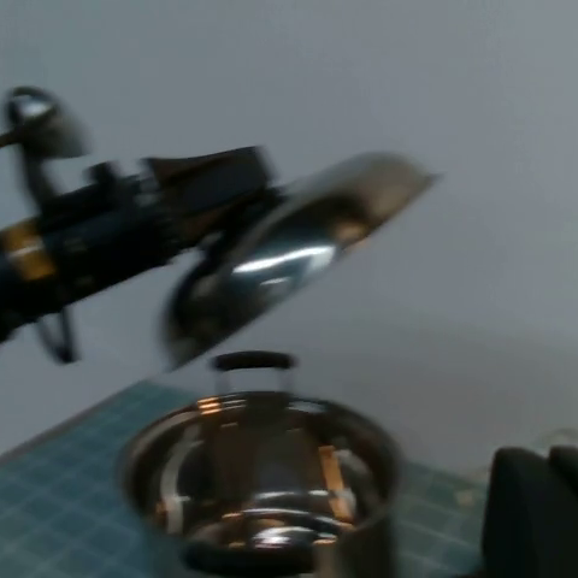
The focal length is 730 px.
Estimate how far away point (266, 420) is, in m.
0.687
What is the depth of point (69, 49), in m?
0.863
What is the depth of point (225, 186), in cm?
40.6
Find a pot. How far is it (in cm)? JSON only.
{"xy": [261, 484], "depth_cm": 68.7}
